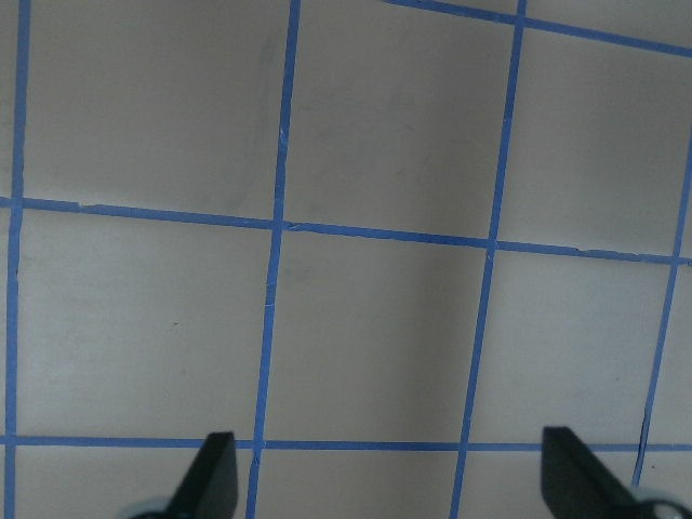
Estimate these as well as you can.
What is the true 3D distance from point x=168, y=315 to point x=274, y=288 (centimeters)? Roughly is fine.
11
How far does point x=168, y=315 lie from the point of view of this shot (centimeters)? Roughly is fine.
50
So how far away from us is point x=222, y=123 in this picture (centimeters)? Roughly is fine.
49
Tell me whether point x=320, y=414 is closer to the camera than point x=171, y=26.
No
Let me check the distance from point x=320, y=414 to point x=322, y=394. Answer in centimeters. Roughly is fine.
2
